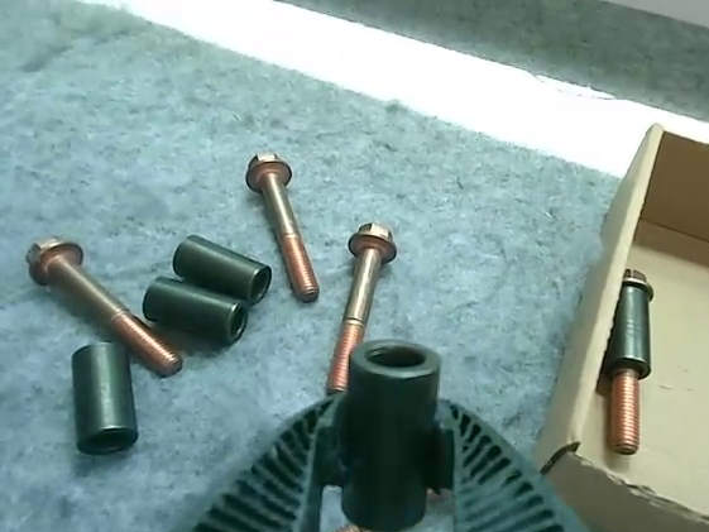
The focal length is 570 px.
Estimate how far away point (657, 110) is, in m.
0.33
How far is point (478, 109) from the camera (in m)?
0.32
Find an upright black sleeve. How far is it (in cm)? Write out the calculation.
Pixel: (393, 431)
Endpoints: (384, 340), (395, 531)
Span in pixels = sqrt((395 - 384)^2 + (531 - 340)^2) = 191 px
Physical span ≈ 4.0 cm
Distance = focal length * physical span / span in pixels = 570 * 4.0 / 191 = 11.9 cm
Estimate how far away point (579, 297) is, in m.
0.25
